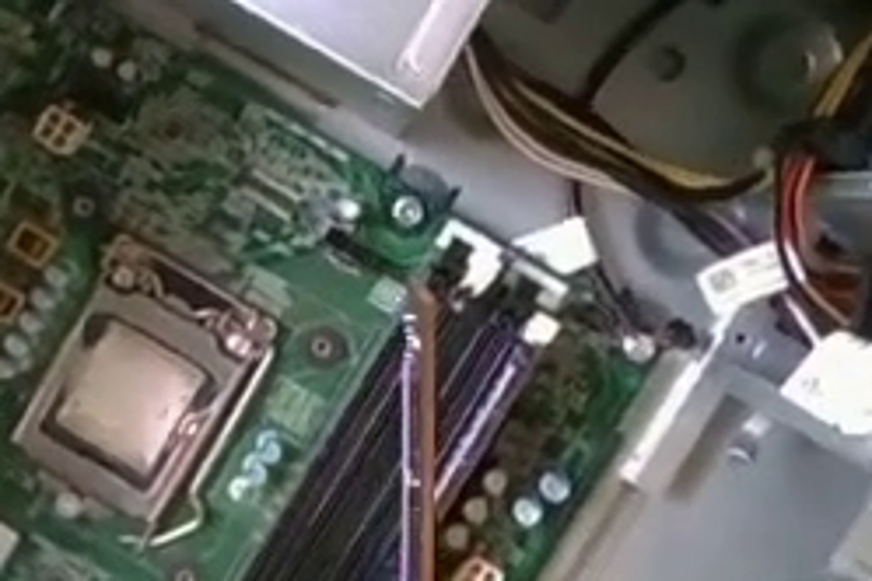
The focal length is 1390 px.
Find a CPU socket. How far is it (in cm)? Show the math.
Location: (162, 358)
Opposite edges: (88, 498), (202, 281)
Size in pixels = sqrt((202 - 88)^2 + (498 - 281)^2) = 245 px
True size: about 6.7 cm
Distance from the camera = focal length * true size / size in pixels = 1390 * 6.7 / 245 = 38.0 cm
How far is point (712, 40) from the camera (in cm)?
37.9
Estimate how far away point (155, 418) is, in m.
0.376
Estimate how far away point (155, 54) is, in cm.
37.3
